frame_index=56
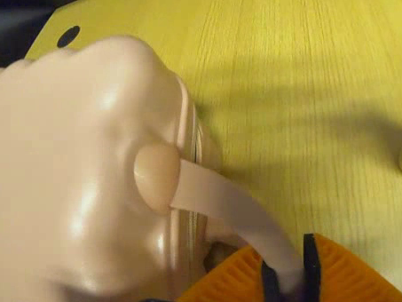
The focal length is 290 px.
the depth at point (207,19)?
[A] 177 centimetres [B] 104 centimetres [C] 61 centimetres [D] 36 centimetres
D
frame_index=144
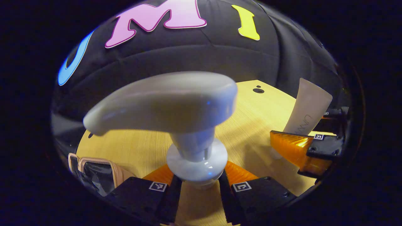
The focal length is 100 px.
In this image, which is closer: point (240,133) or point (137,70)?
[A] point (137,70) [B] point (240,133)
B
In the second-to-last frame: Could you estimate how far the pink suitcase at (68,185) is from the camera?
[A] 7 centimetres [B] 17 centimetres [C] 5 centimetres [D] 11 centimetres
D
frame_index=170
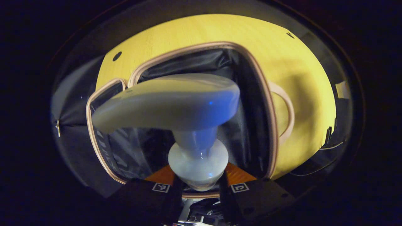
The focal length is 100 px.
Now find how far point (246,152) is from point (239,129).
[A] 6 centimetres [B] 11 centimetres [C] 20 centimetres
A
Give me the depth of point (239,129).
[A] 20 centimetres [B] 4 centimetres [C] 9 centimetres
A
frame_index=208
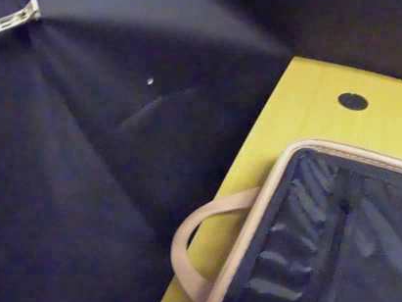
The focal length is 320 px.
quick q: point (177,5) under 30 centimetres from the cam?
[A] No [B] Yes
A
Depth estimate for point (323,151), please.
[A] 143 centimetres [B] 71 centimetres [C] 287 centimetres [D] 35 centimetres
D
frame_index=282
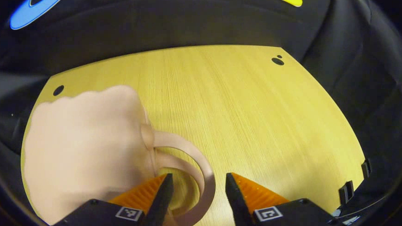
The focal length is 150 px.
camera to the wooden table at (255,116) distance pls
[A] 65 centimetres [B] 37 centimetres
B
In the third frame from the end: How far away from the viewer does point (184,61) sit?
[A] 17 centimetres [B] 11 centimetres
A
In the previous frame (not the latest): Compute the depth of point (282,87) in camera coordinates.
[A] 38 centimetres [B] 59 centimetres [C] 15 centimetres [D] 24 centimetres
B
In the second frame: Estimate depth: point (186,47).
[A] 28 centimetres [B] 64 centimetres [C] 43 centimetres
A
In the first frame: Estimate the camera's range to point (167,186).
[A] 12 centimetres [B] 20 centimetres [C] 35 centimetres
A
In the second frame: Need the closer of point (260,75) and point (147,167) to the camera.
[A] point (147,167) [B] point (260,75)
A
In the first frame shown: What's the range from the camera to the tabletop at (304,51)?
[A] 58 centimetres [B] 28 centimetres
B
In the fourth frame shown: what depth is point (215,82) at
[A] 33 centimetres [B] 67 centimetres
B
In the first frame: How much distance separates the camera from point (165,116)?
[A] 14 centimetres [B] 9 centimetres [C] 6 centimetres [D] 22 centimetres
A
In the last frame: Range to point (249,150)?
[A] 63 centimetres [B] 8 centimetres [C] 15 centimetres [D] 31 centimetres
D
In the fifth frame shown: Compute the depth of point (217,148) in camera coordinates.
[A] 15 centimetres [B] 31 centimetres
B
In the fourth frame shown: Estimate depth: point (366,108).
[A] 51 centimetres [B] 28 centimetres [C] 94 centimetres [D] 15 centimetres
A
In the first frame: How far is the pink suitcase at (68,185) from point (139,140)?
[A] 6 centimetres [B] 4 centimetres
B
